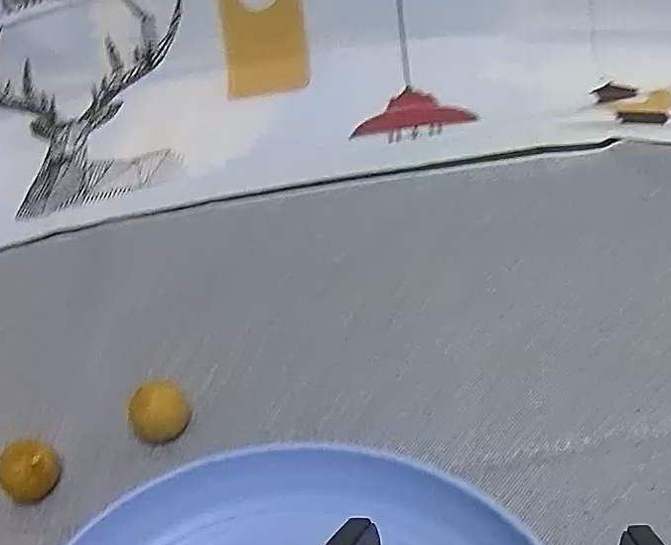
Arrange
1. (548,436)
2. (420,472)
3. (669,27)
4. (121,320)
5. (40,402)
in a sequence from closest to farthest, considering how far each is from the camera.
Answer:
(420,472) → (548,436) → (40,402) → (121,320) → (669,27)

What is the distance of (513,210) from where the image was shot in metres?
0.390

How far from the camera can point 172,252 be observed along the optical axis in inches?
16.42

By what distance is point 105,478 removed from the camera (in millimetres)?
306

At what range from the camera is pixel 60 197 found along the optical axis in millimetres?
495

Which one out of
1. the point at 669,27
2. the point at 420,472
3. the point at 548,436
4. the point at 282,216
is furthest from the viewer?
the point at 669,27

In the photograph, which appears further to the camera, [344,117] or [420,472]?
[344,117]

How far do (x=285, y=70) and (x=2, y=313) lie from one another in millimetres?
262

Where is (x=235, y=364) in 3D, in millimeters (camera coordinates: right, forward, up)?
(-47, 341, -41)

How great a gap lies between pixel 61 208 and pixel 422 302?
10.60 inches

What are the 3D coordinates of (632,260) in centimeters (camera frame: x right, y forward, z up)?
(14.5, 34.6, 0.8)

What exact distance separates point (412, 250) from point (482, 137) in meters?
0.111

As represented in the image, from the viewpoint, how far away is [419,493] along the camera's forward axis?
246mm

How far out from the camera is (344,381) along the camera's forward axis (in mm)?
321

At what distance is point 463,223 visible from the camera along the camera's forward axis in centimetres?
38.8

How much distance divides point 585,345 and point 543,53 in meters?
0.281

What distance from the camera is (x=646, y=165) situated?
40.1cm

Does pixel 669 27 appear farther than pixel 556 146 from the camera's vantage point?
Yes

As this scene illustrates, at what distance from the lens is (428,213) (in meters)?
0.400

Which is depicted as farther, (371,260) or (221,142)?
(221,142)

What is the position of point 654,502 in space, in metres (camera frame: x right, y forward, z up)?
(0.116, 0.246, -0.084)

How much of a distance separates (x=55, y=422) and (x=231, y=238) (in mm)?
141

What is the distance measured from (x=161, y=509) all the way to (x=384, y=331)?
0.435 ft
